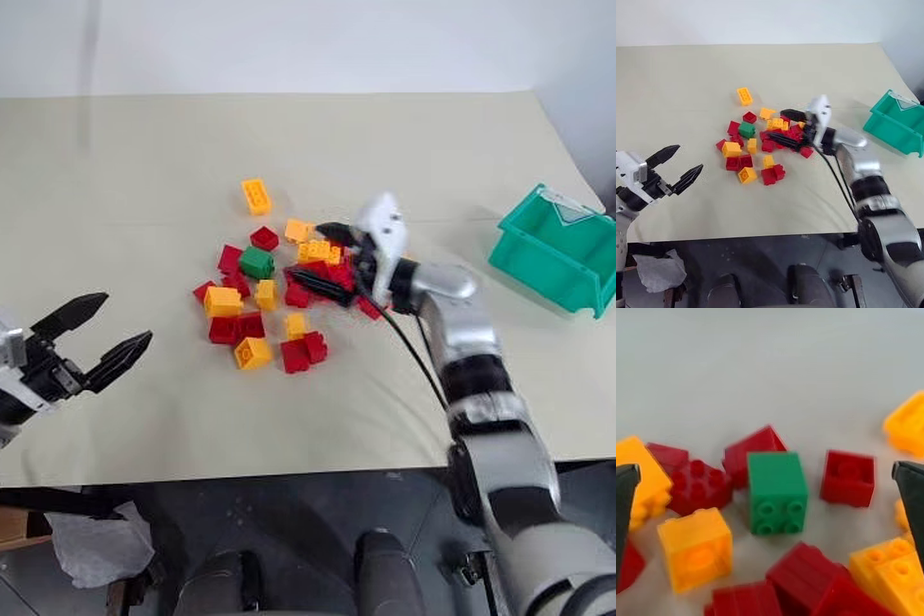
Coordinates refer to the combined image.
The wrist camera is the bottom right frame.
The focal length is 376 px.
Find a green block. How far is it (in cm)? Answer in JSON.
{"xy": [775, 492], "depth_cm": 20.4}
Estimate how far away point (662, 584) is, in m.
0.191
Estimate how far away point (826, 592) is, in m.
0.157
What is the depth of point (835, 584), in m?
0.161
